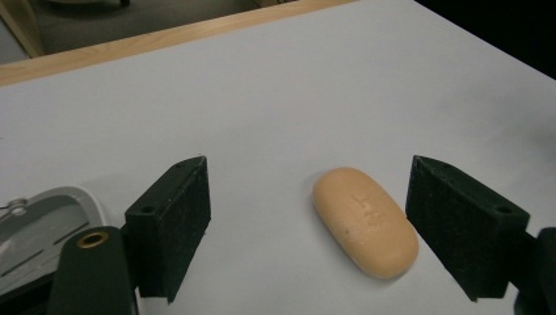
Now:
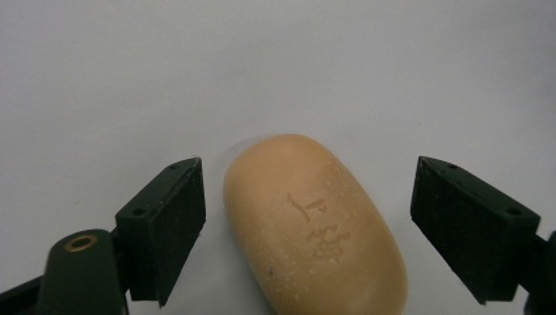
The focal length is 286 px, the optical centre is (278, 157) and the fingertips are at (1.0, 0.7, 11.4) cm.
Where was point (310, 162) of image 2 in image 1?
[360, 179]
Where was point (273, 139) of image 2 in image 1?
[337, 169]
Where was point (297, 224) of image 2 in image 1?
[358, 208]
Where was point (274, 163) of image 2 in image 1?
[341, 180]
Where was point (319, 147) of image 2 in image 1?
[363, 173]
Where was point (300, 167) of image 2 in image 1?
[355, 182]
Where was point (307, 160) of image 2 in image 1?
[358, 179]
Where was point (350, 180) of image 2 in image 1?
[381, 189]
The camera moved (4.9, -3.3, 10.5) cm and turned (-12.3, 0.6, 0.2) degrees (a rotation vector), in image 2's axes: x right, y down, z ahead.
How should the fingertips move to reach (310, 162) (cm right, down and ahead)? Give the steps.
In image 1: (360, 179)
Lens distortion: small
With the camera's turn undone = (360, 179) rotated by (12.3, -0.6, -0.2) degrees = (357, 117)
Shift in x = 357 - 310 = 47 px
Pixels from centre = 357 - 278 = 79 px
Depth = (focal length × move right - pixels from centre × move ahead) / shift = (286 × 4.9 - 79 × 10.5) / 47 = (1401.4 - 829.5) / 47 = 571.9 / 47 = 12.2 cm
Right of the camera = (x - centre x) × depth / focal length = (310 - 278) × 12.2 / 286 = 1.4 cm
Down from the camera = (y - centre y) × depth / focal length = (162 - 157) × 12.2 / 286 = 0.2 cm
From the fingertips = (right, down, depth) - fingertips = (1.4, 0.2, 12.2) - (1.0, 0.7, 11.4) = (0.4, -0.5, 0.8) cm
Would closing now pinch that exact spot? maybe
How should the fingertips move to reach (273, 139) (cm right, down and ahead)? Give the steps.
In image 1: (337, 169)
Lens distortion: small
With the camera's turn undone = (337, 169) rotated by (12.3, -0.6, -0.2) degrees = (335, 107)
Shift in x = 335 - 273 = 62 px
Pixels from centre = 335 - 278 = 57 px
Depth = (focal length × move right - pixels from centre × move ahead) / shift = (286 × 4.9 - 57 × 10.5) / 62 = (1401.4 - 598.5) / 62 = 802.9 / 62 = 12.9 cm
Right of the camera = (x - centre x) × depth / focal length = (273 - 278) × 12.9 / 286 = -0.2 cm
Down from the camera = (y - centre y) × depth / focal length = (139 - 157) × 12.9 / 286 = -0.8 cm
From the fingertips = (right, down, depth) - fingertips = (-0.2, -0.8, 12.9) - (1.0, 0.7, 11.4) = (-1.2, -1.5, 1.5) cm
Would closing now pinch that exact spot? no
